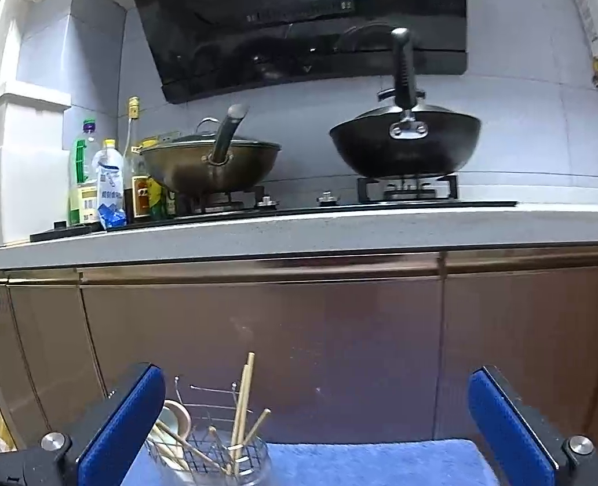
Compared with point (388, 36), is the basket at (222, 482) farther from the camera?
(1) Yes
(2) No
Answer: 2
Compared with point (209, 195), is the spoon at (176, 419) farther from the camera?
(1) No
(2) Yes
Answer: 1
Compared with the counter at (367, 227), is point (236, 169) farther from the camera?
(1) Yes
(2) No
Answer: 1
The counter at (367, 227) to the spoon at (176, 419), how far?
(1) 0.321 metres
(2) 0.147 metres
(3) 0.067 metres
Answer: 1
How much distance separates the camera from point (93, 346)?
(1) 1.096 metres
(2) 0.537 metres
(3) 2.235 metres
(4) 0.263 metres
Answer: 2
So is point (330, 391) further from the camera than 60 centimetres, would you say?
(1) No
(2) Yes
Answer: 1
